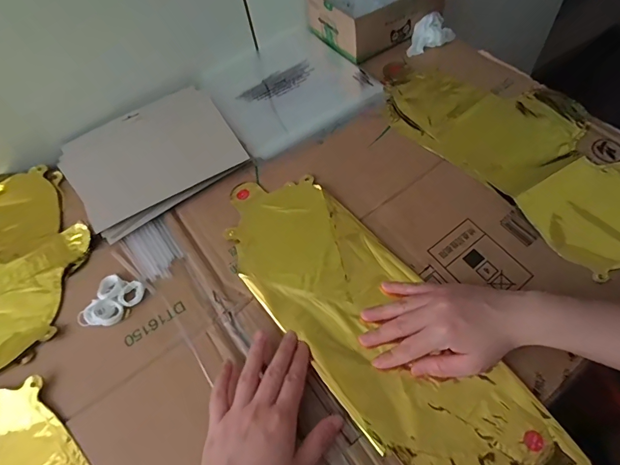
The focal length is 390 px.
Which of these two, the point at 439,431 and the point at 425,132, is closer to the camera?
the point at 439,431

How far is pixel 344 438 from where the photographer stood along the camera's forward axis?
349mm

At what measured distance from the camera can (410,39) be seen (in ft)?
1.99

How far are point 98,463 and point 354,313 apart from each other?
0.26 metres

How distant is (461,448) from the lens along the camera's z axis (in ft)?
1.10

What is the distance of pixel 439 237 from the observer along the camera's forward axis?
43.1cm

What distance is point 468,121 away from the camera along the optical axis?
1.650ft

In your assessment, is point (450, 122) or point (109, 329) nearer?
point (109, 329)

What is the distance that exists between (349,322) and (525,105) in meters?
0.38

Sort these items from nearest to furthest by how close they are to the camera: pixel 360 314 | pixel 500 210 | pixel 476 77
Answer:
pixel 360 314
pixel 500 210
pixel 476 77

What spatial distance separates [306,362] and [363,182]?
0.22 metres

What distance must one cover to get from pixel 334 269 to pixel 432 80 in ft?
1.08

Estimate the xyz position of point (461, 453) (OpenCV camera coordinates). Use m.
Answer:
(0.128, 0.185, 0.333)

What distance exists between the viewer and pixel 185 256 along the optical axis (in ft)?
1.49

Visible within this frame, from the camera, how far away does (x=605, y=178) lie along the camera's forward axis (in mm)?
449

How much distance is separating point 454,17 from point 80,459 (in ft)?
3.82

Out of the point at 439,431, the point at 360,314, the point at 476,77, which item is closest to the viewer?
the point at 439,431

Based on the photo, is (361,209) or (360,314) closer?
(360,314)

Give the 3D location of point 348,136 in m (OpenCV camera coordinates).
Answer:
(0.051, -0.129, 0.519)

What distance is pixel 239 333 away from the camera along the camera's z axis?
1.324 ft

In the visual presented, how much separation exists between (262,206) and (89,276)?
0.666ft

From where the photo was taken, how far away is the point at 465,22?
3.278 feet

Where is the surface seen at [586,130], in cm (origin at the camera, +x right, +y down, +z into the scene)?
(36.8, -13.6, 49.3)
